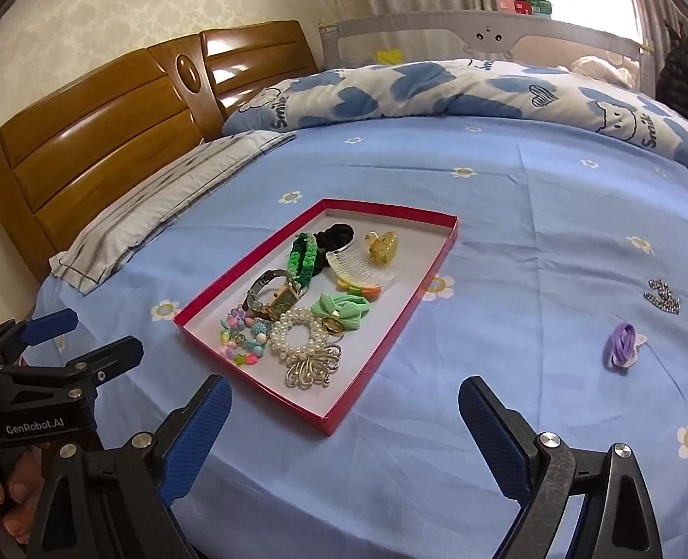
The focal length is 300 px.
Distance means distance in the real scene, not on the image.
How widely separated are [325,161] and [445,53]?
123.0 cm

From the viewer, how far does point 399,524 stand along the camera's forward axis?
0.436 ft

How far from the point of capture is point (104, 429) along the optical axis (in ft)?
0.698

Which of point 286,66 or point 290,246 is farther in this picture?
point 286,66

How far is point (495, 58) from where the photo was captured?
1050 millimetres

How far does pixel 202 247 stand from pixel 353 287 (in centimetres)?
29.7

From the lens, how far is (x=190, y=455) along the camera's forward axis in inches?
2.79

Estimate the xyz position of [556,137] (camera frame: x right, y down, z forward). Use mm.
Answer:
(571, -393, 586)

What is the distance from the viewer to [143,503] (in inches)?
1.60

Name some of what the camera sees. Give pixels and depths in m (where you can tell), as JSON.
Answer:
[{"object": "purple hair tie", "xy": [620, 344]}, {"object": "watch", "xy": [277, 295], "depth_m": 0.283}, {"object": "red tray", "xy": [398, 311]}, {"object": "rhinestone clip", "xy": [661, 295]}, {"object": "pearl bracelet", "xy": [297, 337]}]

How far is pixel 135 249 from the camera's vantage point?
1.713ft

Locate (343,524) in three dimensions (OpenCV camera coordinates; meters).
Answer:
(0.000, 0.150, 0.138)

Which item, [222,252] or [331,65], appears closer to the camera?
[222,252]

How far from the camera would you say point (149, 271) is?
44.2 cm

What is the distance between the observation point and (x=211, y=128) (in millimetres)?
1035

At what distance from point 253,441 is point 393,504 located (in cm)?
11.2

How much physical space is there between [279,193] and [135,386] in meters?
0.434

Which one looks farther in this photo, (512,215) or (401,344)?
(512,215)
